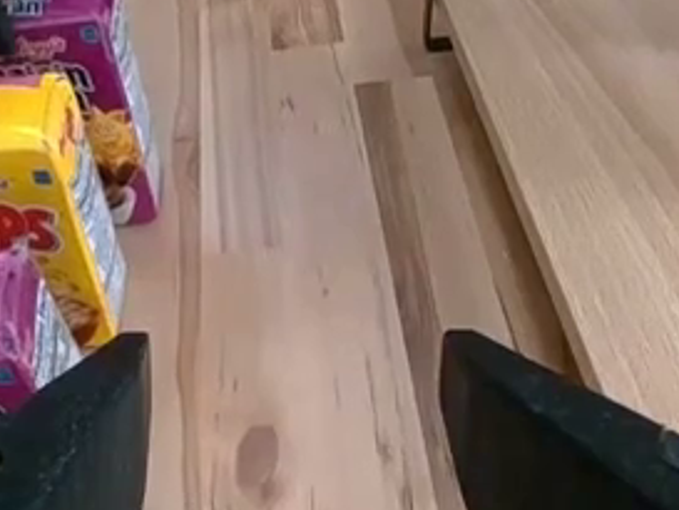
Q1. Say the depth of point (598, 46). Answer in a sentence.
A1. In camera coordinates, point (598, 46) has a depth of 40.5 cm.

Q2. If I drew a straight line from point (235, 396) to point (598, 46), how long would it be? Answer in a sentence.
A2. The Euclidean distance from point (235, 396) to point (598, 46) measures 24.1 cm.

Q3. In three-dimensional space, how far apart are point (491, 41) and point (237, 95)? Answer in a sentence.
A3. Point (491, 41) and point (237, 95) sit about 14.3 cm from each other.

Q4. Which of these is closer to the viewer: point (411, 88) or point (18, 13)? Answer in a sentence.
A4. When point (411, 88) and point (18, 13) are compared by distance to the camera, the closer is point (18, 13).

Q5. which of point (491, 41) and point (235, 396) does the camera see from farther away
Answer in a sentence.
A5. Of point (491, 41) and point (235, 396), the one farther from the camera is point (491, 41).

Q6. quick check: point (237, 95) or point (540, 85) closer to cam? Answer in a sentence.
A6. Looking at point (237, 95) and point (540, 85), what sits nearer the lens is point (540, 85).

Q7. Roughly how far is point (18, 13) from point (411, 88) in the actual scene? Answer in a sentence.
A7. The Euclidean distance from point (18, 13) to point (411, 88) measures 22.6 cm.

